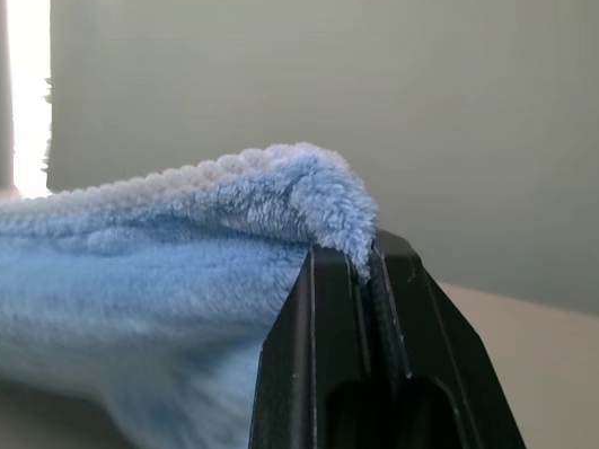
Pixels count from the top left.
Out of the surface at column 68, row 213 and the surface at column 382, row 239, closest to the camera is the surface at column 382, row 239.
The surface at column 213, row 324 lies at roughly 4.2in from the camera.
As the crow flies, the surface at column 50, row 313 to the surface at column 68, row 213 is 1.1in.
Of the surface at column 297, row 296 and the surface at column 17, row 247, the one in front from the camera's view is the surface at column 297, row 296.
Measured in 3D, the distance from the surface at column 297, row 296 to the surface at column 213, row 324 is 1.6in.
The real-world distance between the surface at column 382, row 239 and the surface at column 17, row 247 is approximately 4.7in.
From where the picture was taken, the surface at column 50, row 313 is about 4.9in away.
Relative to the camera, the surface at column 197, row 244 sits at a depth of 4.4in.
